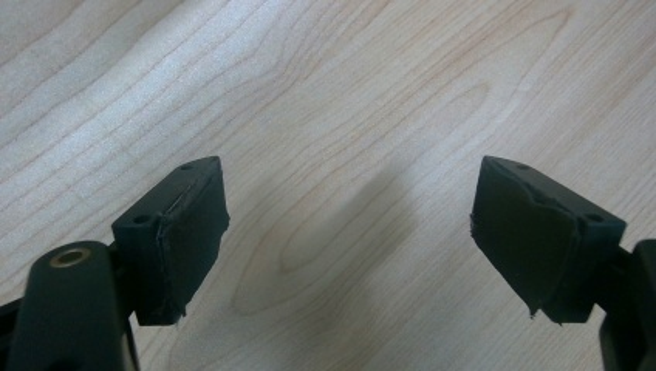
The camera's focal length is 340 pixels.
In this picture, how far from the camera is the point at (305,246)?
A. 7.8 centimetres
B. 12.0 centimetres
B.
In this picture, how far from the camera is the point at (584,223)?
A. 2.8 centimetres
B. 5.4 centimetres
B.
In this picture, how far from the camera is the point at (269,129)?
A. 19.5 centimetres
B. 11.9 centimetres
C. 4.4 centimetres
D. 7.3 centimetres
B.
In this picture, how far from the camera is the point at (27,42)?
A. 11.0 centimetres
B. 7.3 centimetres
A.
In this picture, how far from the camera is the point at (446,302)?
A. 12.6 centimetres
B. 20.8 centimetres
A.
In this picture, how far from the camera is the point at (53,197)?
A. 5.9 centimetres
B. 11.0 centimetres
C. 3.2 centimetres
B.
